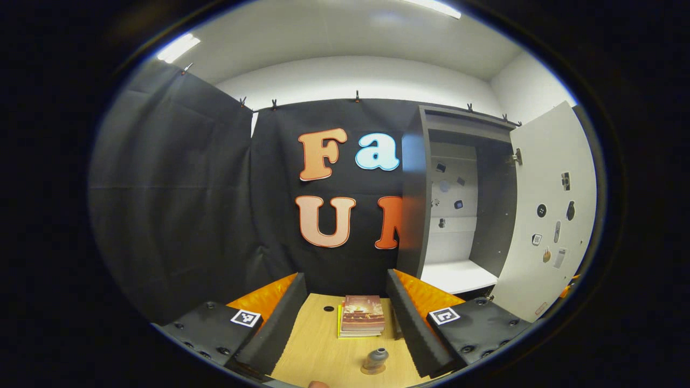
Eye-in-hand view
How far is the spot at pixel (264,126) from me, looking through this camera? Use metres. Just the number. 0.977
Work out how far the spot at pixel (235,286) is from the spot at pixel (418,189). Use metres. Just the number. 1.027
Measure how far the spot at pixel (259,214) and the spot at pixel (330,239) are from each other. Use metres. Just the number. 0.472
Let me check the distance from the spot at pixel (305,219) to the spot at pixel (292,87). Use metres. Just the number. 1.089
Between the spot at pixel (292,87) and the spot at pixel (418,189), which is further from where the shot was taken? spot at pixel (292,87)
Which is closer: the spot at pixel (235,286), the spot at pixel (259,214)? spot at pixel (235,286)
What distance separates the spot at pixel (330,239) from the camera? Use metres. Just the number. 0.941
